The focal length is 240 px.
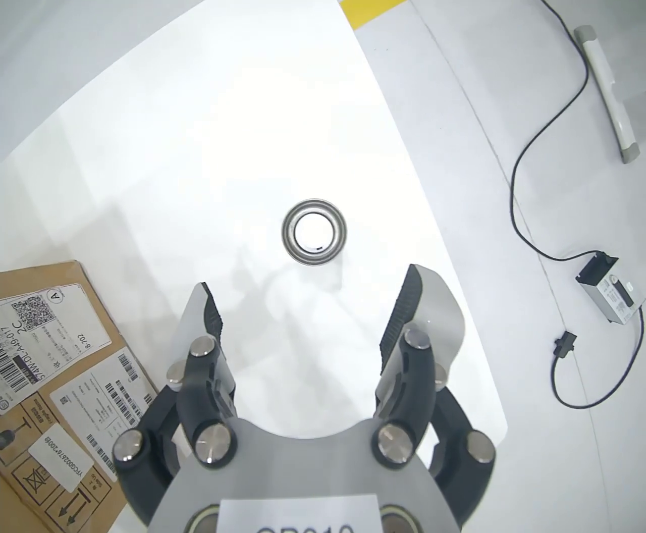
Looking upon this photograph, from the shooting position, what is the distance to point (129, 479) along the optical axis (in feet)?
0.199

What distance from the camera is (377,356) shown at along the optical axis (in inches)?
11.03

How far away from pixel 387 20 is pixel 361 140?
815mm

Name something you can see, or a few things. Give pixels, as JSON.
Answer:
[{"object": "metal ring", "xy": [313, 238]}, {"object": "small power box", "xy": [607, 294]}, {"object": "black cable", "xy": [516, 165]}]

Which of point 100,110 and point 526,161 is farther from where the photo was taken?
point 526,161

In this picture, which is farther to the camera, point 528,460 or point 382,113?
point 528,460

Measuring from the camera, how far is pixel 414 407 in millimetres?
62

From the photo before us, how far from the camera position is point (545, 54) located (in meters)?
0.699

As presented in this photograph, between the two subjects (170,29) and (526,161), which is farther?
(526,161)

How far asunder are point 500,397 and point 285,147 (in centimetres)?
114.2

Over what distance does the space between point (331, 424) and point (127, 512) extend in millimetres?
337

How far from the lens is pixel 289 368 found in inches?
11.15

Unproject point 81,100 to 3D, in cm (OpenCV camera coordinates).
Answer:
(-23.8, -16.9, 22.8)

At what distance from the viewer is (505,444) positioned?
908mm

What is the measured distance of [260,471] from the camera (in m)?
0.053

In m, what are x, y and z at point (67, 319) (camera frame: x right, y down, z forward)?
(-0.234, 0.052, 0.221)

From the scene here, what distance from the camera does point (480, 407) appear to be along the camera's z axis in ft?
0.926
